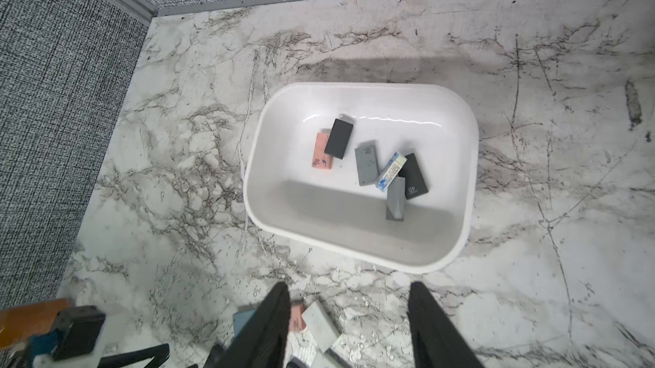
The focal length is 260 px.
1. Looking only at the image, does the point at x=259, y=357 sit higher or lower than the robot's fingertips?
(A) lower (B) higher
A
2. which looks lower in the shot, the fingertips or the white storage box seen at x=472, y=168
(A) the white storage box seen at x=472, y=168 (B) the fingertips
B
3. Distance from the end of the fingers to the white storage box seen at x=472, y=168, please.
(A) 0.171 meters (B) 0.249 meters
A
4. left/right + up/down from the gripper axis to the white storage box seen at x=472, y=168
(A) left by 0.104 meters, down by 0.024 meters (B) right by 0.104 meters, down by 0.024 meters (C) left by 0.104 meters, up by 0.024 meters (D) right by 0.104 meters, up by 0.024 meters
B
